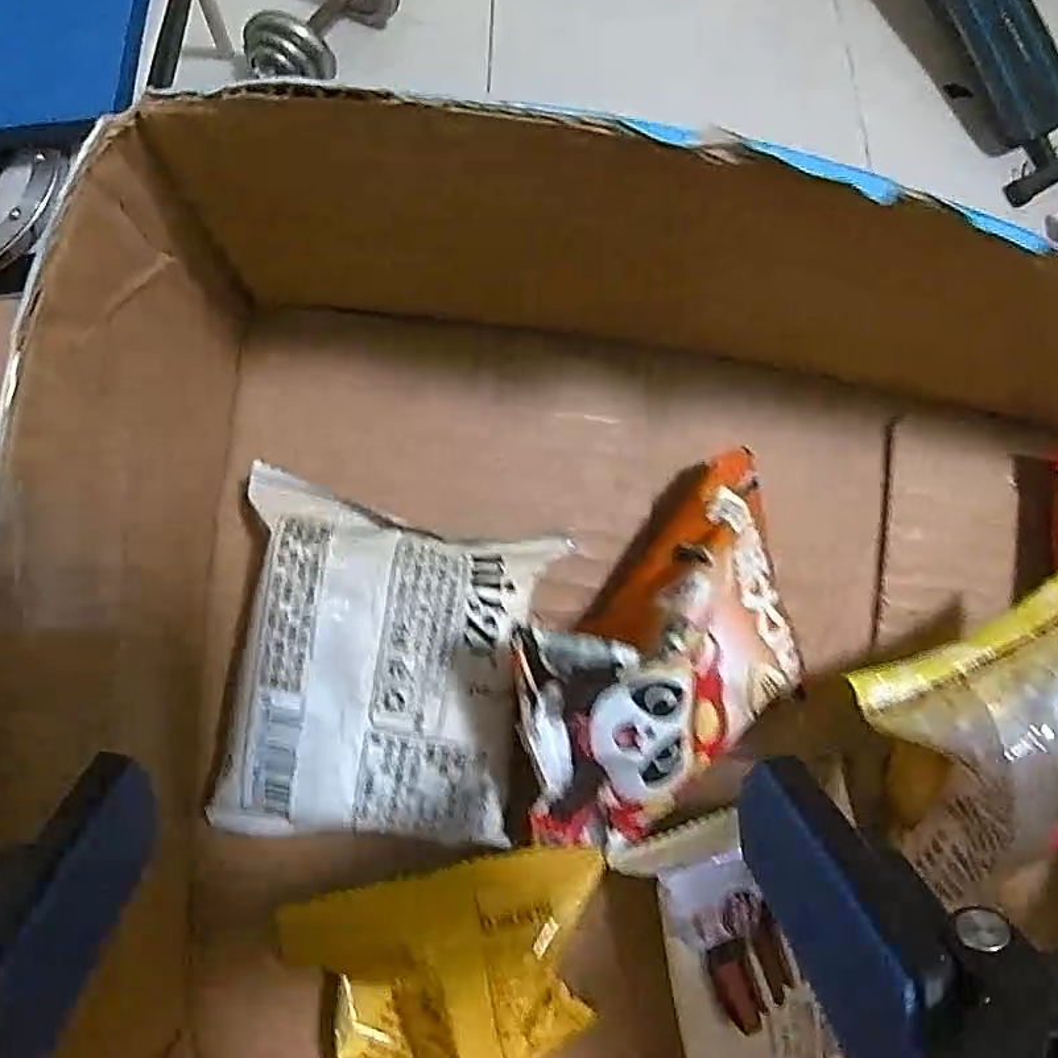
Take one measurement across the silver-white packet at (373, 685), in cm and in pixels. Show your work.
Actual span ≈ 7.8 cm
Edge pixels: (344, 831), (406, 526)
Span in pixels = √((406 - 344)² + (831 - 526)²) = 311 px
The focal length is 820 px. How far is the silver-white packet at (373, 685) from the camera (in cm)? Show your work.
Distance from the camera = focal length × actual span / span in pixels = 820 × 7.8 / 311 = 20.6 cm
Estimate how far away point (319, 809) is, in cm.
19.4
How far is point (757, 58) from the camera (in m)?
1.000
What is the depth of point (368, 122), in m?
0.118
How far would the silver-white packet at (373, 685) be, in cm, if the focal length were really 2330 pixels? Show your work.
Distance from the camera = focal length × actual span / span in pixels = 2330 × 7.8 / 311 = 58.4 cm
